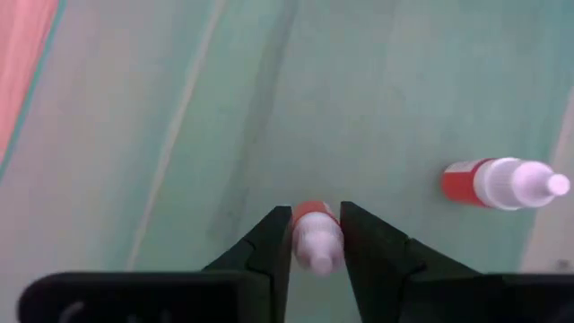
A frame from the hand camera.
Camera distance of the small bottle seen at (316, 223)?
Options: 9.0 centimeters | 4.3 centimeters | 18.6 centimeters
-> 9.0 centimeters
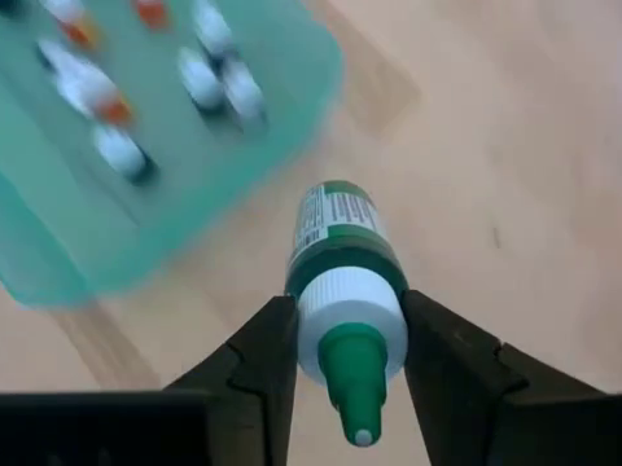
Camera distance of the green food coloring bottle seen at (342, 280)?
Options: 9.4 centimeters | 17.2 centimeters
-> 9.4 centimeters
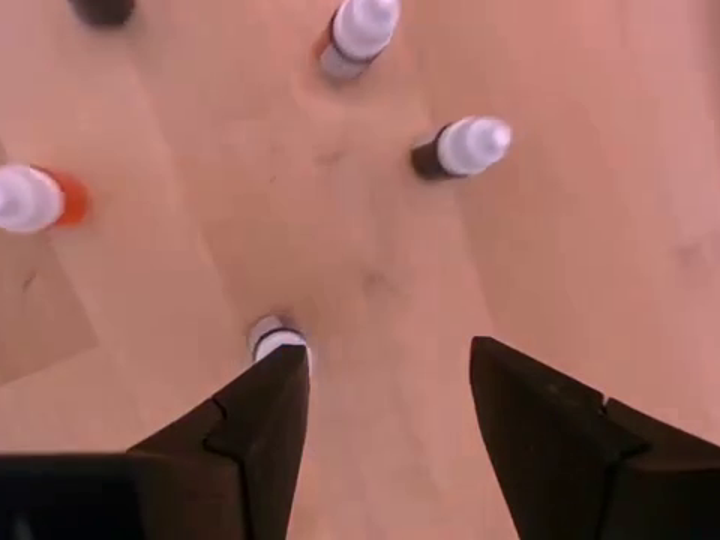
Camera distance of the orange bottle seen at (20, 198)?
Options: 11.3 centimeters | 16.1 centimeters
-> 11.3 centimeters
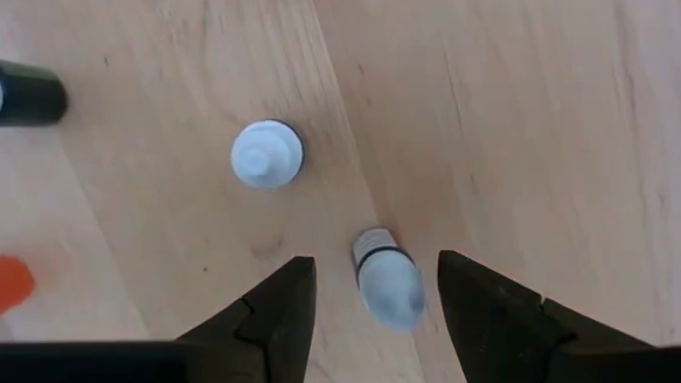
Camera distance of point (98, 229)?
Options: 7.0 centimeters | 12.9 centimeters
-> 12.9 centimeters
